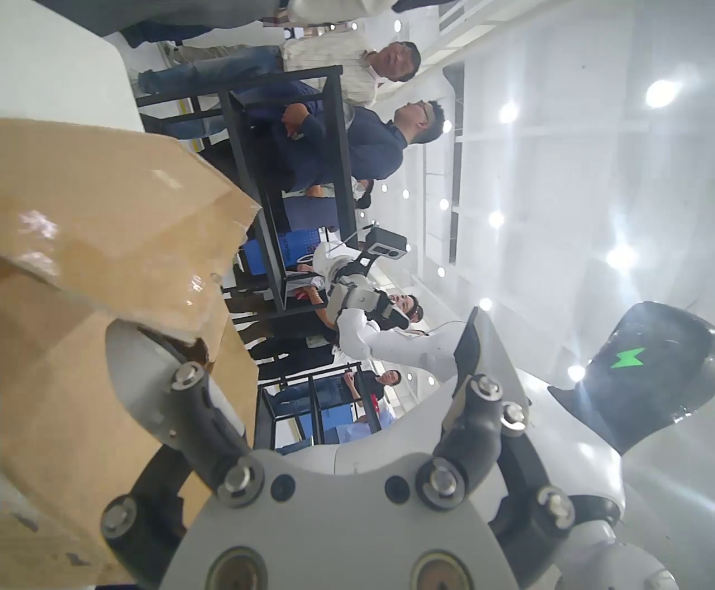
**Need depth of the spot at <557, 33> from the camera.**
344.9 cm.

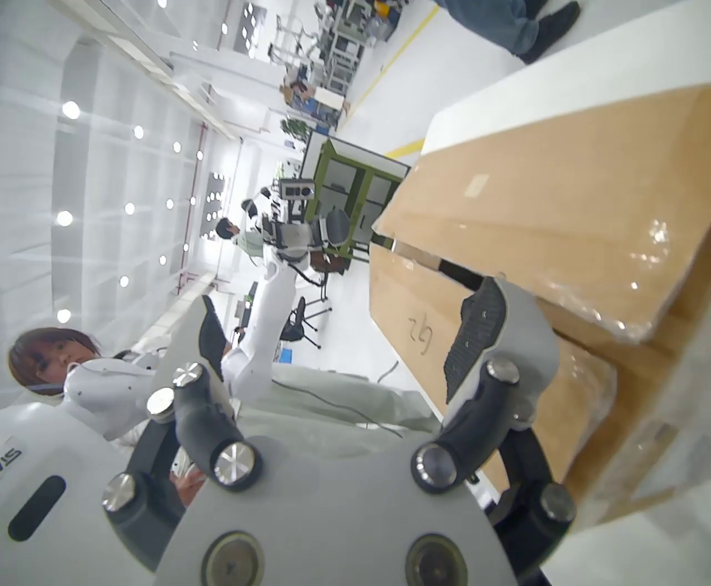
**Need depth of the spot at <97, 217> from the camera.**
382.5 cm.

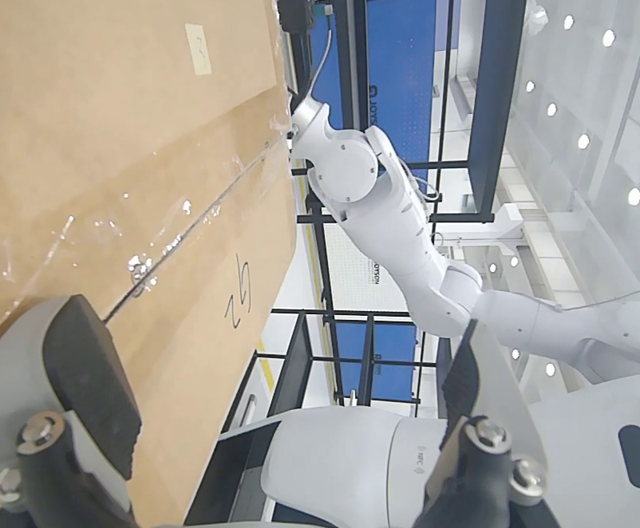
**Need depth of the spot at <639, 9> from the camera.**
451.1 cm.

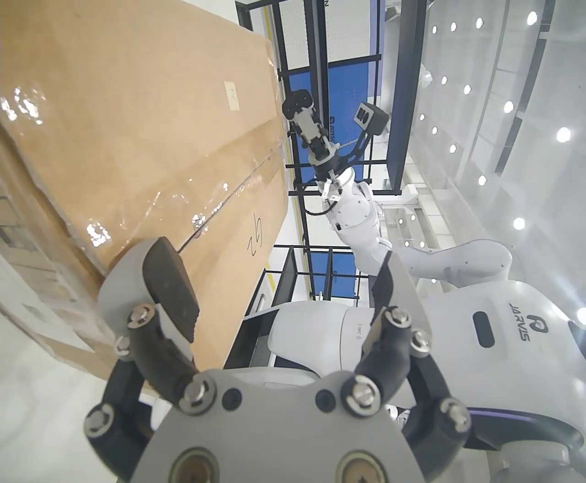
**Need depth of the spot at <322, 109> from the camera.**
107.5 cm.

